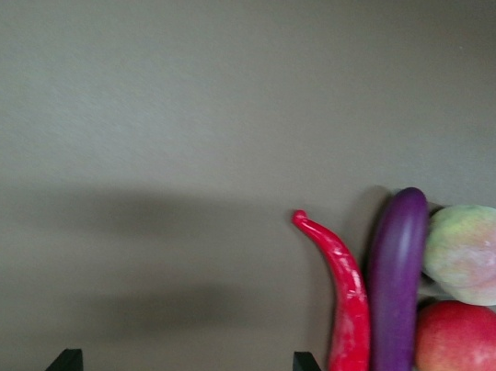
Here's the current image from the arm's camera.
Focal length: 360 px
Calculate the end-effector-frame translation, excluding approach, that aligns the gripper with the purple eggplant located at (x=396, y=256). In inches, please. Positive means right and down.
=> [+6.1, -1.0]
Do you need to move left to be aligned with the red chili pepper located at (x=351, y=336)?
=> no
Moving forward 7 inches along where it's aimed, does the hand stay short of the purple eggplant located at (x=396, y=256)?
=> no
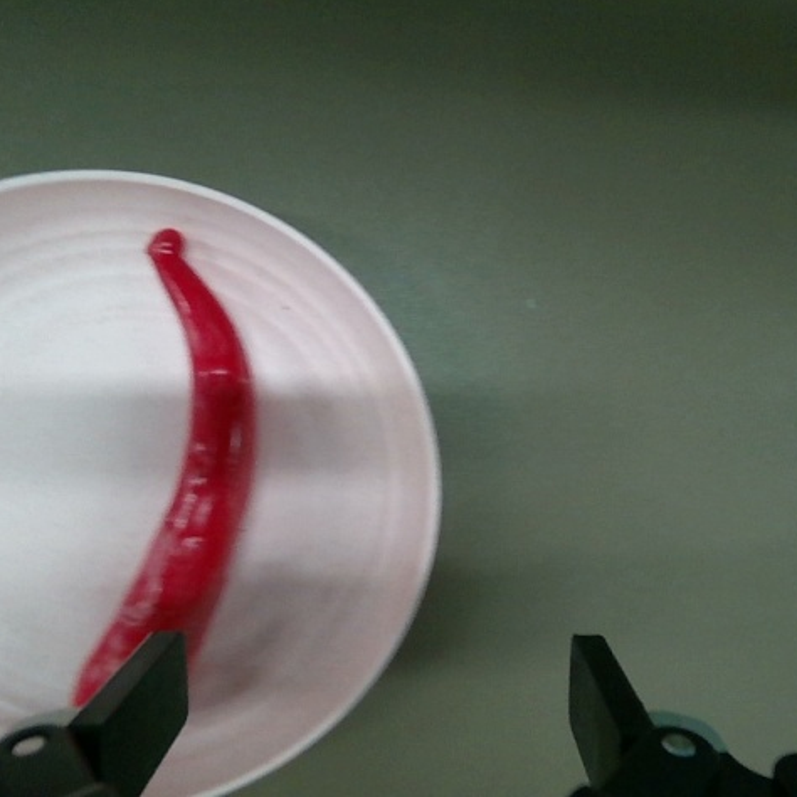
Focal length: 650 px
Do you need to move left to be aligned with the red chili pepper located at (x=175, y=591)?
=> yes
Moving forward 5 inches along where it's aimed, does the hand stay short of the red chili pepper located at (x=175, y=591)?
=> no
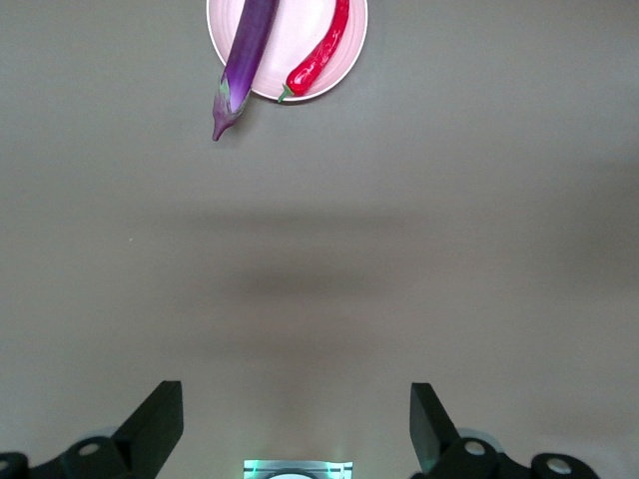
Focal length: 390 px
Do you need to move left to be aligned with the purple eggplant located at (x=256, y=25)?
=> yes
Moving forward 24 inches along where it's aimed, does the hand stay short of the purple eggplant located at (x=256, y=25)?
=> no
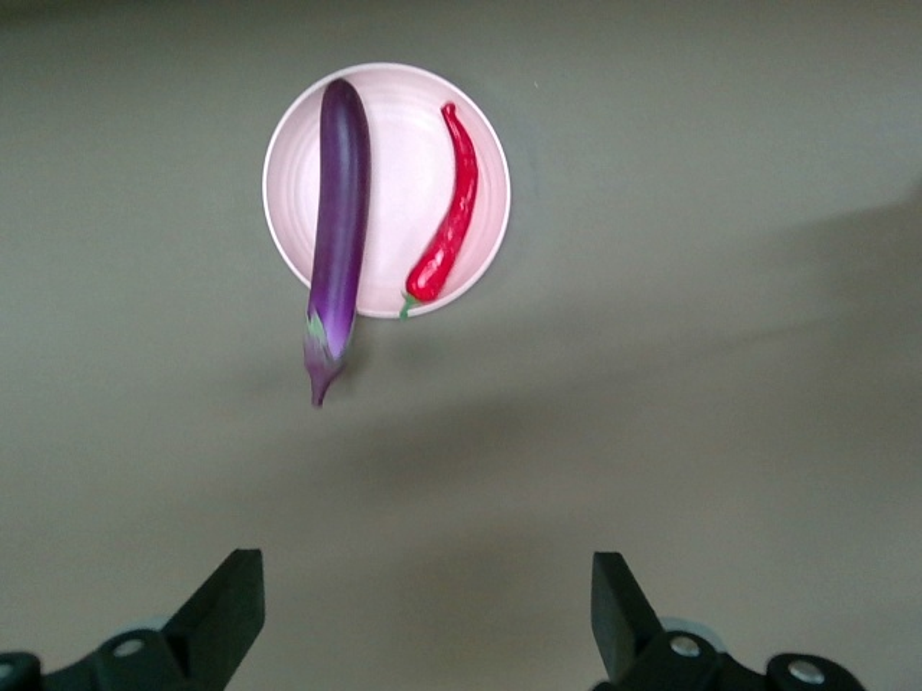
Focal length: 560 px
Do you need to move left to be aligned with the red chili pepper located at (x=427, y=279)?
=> yes
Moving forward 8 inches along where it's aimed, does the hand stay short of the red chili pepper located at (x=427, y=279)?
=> yes
